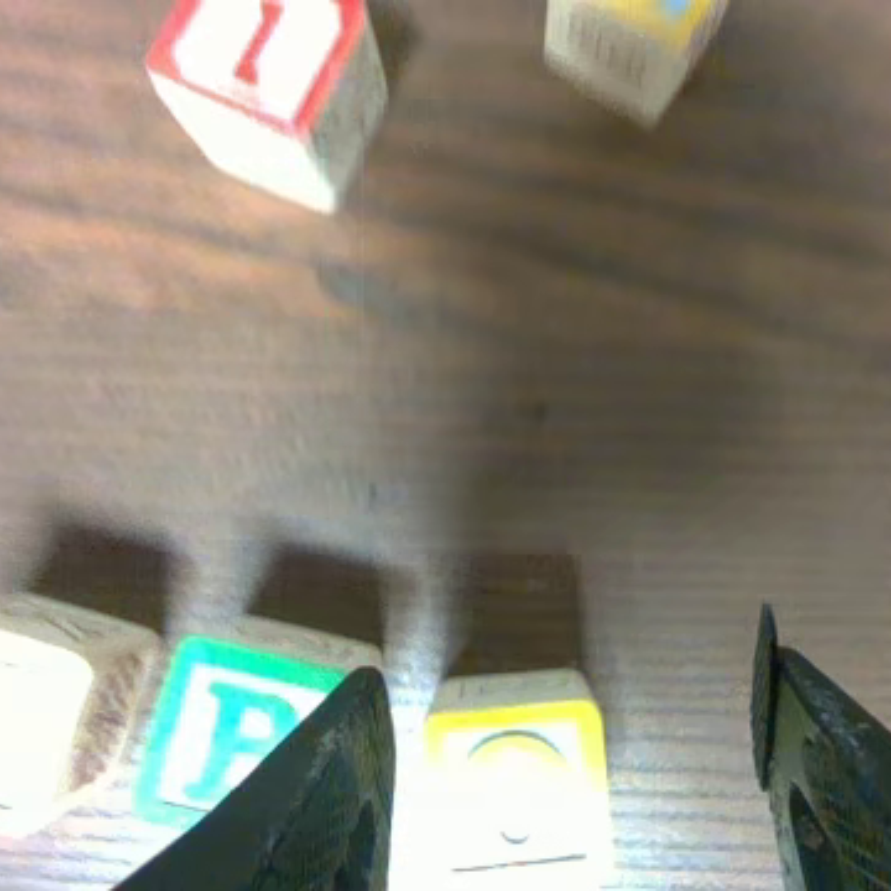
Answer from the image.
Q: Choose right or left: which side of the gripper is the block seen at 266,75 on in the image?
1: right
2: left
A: 2: left
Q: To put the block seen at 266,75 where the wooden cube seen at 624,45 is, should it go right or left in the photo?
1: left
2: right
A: 2: right
